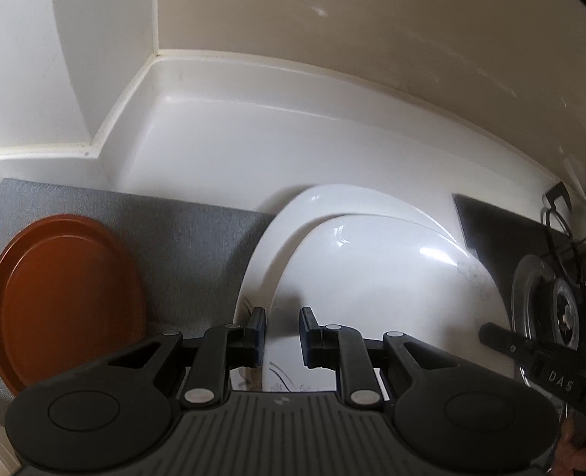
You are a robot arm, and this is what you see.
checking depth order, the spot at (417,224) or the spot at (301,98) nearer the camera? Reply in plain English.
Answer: When the spot at (417,224) and the spot at (301,98) are compared by distance to the camera, the closer is the spot at (417,224).
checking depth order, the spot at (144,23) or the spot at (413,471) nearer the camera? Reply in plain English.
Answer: When the spot at (144,23) and the spot at (413,471) are compared by distance to the camera, the closer is the spot at (413,471).
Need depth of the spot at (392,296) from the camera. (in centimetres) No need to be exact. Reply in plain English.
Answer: The distance from the camera to the spot at (392,296) is 19 centimeters.
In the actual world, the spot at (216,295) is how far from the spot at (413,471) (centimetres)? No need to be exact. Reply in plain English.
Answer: In the real scene, the spot at (216,295) and the spot at (413,471) are separated by 17 centimeters, point to point.
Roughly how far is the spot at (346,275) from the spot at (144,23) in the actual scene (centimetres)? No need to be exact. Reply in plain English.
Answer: From the spot at (346,275) to the spot at (144,23) it is 28 centimeters.
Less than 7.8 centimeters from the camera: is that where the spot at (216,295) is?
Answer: no
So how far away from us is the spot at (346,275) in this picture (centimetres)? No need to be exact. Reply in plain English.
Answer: Looking through the camera, the spot at (346,275) is about 18 centimeters away.
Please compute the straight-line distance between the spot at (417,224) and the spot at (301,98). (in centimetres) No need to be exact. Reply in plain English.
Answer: Measured point to point, the spot at (417,224) and the spot at (301,98) are 17 centimeters apart.
